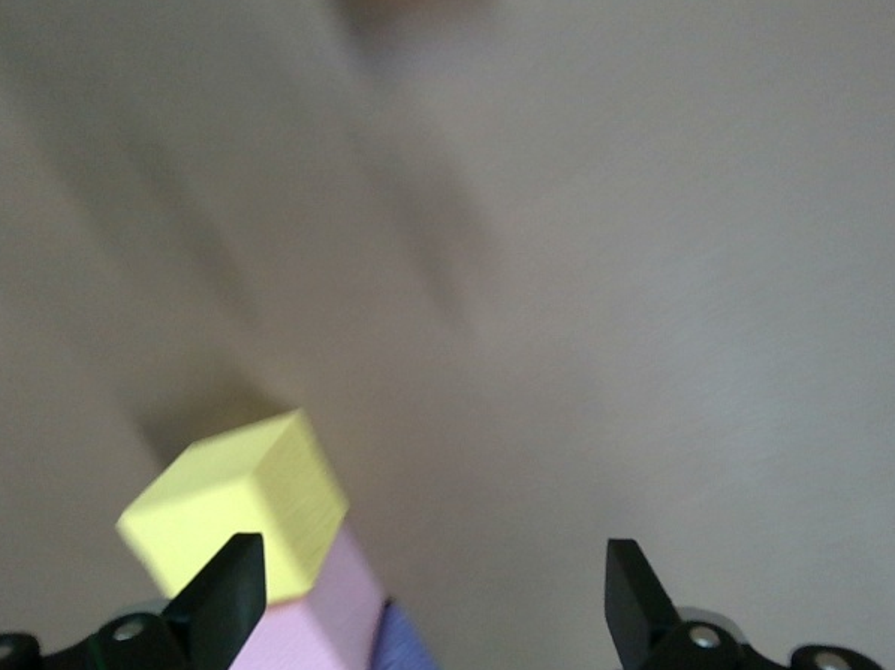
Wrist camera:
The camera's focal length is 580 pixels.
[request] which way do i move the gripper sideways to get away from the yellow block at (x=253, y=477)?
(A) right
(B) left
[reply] (A)
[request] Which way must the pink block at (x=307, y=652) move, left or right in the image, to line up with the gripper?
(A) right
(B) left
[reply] (A)
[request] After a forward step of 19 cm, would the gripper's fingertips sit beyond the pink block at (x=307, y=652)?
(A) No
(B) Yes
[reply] (B)
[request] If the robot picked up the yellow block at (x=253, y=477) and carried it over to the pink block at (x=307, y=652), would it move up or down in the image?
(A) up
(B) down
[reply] (B)
